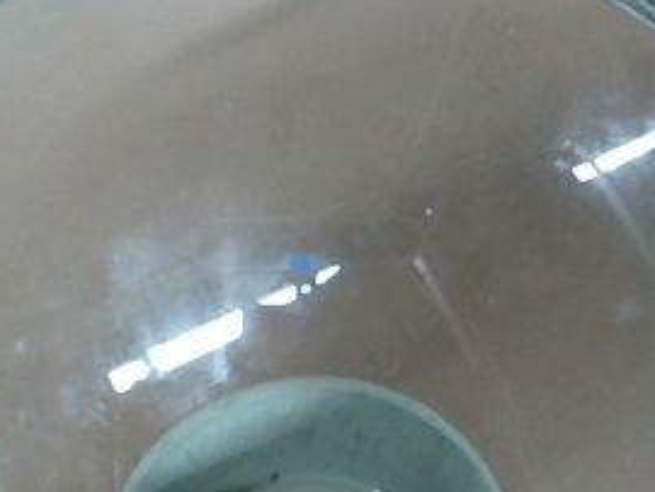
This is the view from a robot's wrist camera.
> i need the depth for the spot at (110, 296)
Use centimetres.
18.8 cm
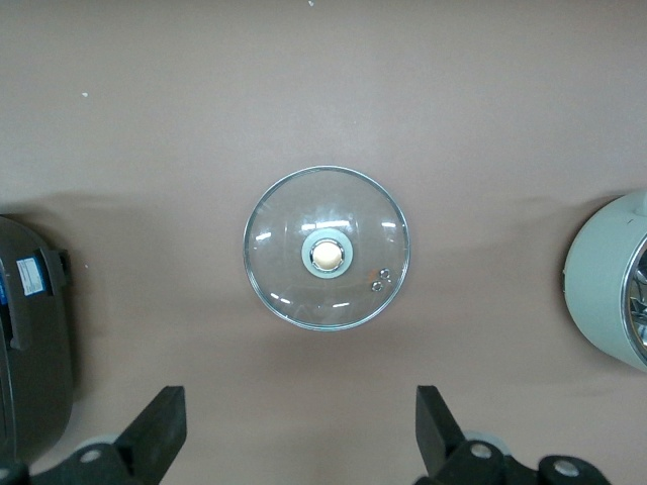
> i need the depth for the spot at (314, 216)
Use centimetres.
56.4 cm
